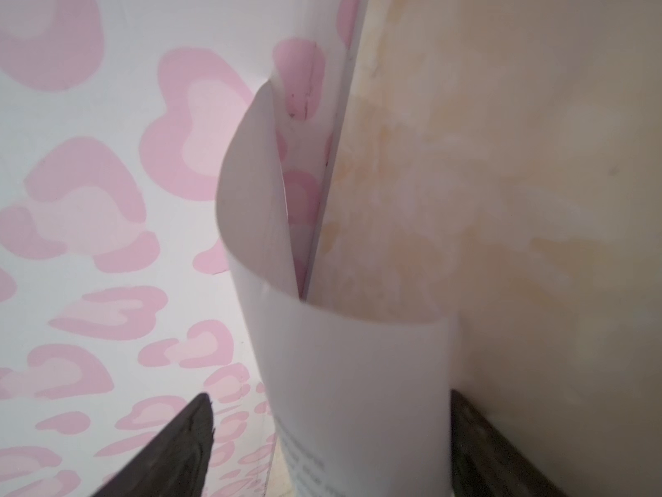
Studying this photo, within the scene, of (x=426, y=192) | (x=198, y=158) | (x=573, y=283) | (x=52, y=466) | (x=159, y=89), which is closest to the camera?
(x=573, y=283)

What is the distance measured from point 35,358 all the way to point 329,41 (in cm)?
24.9

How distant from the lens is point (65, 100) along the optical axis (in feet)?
0.359

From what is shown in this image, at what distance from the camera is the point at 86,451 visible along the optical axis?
0.844 ft

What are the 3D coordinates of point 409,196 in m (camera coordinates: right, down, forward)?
(0.029, -0.018, 0.103)

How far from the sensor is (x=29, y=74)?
0.332ft

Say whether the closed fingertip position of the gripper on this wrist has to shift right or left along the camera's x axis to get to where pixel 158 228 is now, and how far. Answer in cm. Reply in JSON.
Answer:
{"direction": "left", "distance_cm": 9.6}

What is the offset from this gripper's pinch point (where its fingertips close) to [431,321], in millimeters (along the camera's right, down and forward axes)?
(39, -27, 5)

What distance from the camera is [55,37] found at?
9.9 cm

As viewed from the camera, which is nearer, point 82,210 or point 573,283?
point 573,283

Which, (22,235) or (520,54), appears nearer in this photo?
(520,54)

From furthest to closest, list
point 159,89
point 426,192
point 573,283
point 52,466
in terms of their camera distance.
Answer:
point 52,466 > point 159,89 > point 426,192 > point 573,283

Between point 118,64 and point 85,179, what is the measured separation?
52 millimetres

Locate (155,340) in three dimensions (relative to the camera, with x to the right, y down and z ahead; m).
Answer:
(-0.133, 0.066, 0.208)

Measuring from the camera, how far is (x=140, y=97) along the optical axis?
119 mm

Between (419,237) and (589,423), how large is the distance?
0.061 metres

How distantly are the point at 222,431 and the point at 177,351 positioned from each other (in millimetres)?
194

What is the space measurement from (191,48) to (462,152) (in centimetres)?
11.7

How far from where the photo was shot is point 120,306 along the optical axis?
0.177 meters

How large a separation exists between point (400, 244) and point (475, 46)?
61 mm

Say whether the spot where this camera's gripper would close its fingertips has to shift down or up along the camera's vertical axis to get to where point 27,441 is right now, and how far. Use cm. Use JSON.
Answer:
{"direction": "down", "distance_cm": 9.3}

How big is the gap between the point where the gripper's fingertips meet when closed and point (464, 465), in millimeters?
44

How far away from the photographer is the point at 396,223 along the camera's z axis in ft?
0.361

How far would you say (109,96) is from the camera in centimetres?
11.5

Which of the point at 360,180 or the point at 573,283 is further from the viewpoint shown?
the point at 360,180

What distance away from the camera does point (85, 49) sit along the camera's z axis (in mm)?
104

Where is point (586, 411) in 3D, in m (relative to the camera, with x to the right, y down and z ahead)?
(0.057, 0.034, 0.063)
